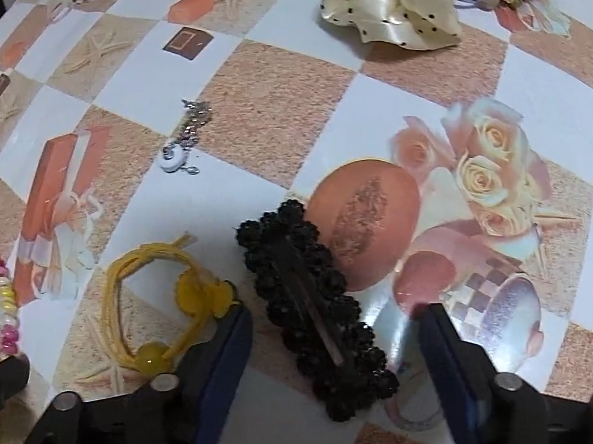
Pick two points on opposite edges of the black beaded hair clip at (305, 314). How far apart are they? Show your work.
Real size: about 2.5 cm
Opposite edges: (281, 328), (344, 294)
Size in the image = sqrt((344 - 281)^2 + (328 - 294)^2) = 72 px
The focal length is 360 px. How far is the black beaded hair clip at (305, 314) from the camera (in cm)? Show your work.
Depth = focal length * real size / size in the image = 360 * 2.5 / 72 = 12.5 cm
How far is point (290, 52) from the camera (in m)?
0.162
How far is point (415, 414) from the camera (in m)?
0.116
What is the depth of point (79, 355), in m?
0.121
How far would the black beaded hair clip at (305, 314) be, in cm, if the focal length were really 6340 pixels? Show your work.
Depth = focal length * real size / size in the image = 6340 * 2.5 / 72 = 220.1 cm
